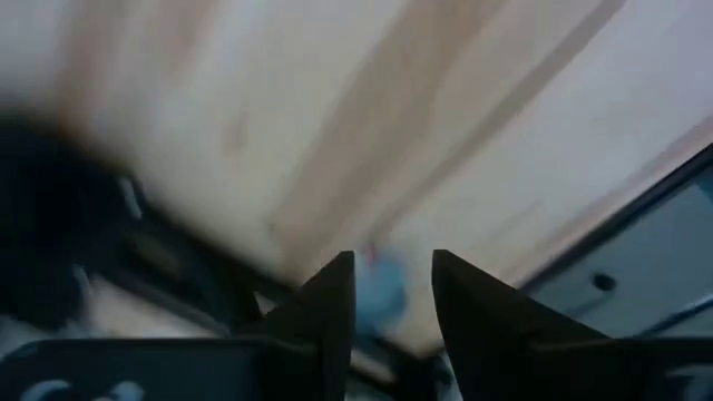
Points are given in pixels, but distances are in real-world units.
> Judging from the image, how far is the point at (452, 362) from the point at (254, 131)? No need to be exact. Reply in plain English.
Estimated: 22 cm.
> I'd like the distance from the camera to the point at (142, 184). No need to be exact. Reply in plain English.
29 cm.
> is the point at (452, 362) more distant from the lens than the point at (655, 176)
No.
> From the camera, how far is the point at (550, 80)? No need to be exact. Reply in plain English.
25 cm or so.
> what depth is the point at (127, 110) at
No need to be exact. Reply in plain English.
26 cm from the camera.
> How long would a straight line from the point at (550, 80) to the point at (392, 114) be? No need to be exact. Reply in plain English.
~11 cm
